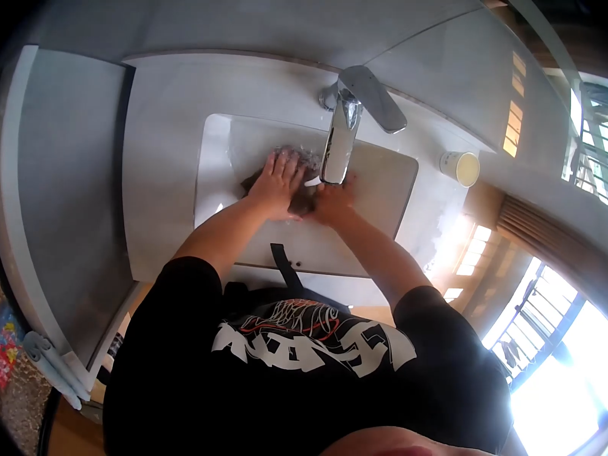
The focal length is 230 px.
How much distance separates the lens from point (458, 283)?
5.686ft

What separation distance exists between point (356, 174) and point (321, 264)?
22.8 centimetres

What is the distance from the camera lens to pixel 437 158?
17.23 inches

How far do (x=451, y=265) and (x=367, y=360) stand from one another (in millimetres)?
1832

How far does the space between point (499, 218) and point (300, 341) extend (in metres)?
2.11

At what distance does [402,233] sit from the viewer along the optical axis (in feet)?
1.66

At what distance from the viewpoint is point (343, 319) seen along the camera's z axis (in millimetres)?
287

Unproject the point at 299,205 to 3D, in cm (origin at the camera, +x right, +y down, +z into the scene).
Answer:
(-1.0, -5.2, 53.4)

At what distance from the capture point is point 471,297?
71.94 inches

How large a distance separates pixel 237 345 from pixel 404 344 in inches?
7.26

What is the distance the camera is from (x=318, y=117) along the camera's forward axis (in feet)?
1.23

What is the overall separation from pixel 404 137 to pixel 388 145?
3.9 cm

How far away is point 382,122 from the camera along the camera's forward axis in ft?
0.76

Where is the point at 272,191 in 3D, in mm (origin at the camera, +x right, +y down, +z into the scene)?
(-69, -79, 500)

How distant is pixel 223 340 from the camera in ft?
0.67

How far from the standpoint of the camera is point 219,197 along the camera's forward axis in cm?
49.3

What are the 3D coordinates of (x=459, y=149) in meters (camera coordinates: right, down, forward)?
(0.359, -0.189, 0.435)

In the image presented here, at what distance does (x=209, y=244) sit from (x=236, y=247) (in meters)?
0.05
